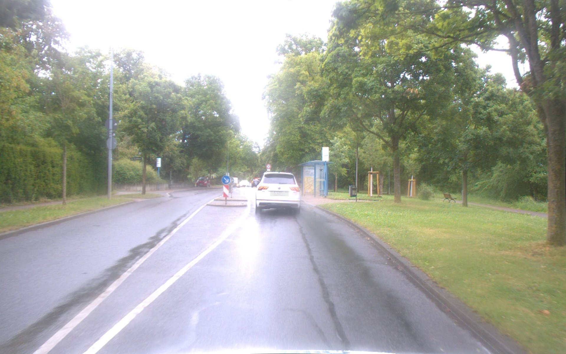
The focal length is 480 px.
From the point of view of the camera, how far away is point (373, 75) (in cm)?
2282

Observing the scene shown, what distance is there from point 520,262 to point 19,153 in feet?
59.3

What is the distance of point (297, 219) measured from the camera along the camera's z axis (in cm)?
1794

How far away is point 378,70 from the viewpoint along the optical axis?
2066 cm

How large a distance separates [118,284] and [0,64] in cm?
572

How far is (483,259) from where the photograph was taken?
8.37 metres

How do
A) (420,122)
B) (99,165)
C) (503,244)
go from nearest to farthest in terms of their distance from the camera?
(503,244), (420,122), (99,165)

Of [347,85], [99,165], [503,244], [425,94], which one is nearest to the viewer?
[503,244]

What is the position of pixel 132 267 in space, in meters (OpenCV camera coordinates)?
(-2.44, 1.40, 7.50)

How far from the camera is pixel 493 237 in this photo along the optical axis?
37.3ft

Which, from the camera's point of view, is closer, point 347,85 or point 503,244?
point 503,244

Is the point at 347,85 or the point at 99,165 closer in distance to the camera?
the point at 347,85

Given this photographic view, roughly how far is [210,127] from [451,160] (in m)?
45.3

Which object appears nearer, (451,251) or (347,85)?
(451,251)

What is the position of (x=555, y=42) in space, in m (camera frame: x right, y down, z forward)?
(5.16, -2.42, 9.15)

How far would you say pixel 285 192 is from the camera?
59.3ft

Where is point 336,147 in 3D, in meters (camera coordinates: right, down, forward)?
(4.30, -2.25, 41.56)

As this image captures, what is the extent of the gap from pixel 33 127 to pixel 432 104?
1923 cm

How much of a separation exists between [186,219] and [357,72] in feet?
34.8

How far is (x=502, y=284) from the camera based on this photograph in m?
6.50

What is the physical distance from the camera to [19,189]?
1869 cm

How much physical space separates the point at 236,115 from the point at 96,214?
55.0m

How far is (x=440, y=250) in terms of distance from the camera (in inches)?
371
